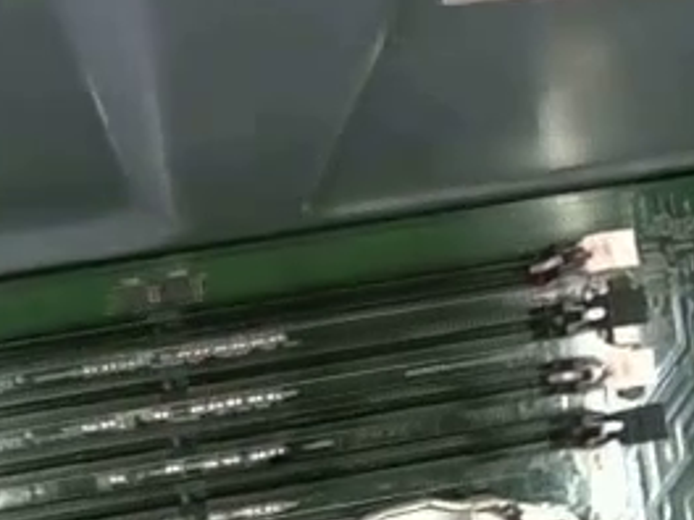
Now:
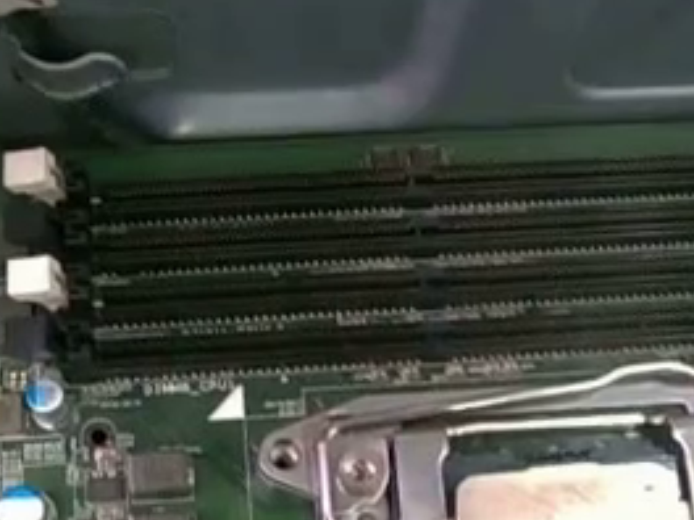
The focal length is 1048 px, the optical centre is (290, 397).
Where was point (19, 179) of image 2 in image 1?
out of view
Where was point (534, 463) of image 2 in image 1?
out of view
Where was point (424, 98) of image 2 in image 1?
[164, 228]
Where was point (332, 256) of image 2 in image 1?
[83, 413]
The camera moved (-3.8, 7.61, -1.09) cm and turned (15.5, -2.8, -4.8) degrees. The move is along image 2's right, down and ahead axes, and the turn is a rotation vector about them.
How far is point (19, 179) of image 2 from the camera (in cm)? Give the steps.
Same point in image 1: out of view, so can't triangulate
Estimated depth: about 17.7 cm
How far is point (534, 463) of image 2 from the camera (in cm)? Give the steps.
Same point in image 1: out of view, so can't triangulate
Estimated depth: about 18.2 cm
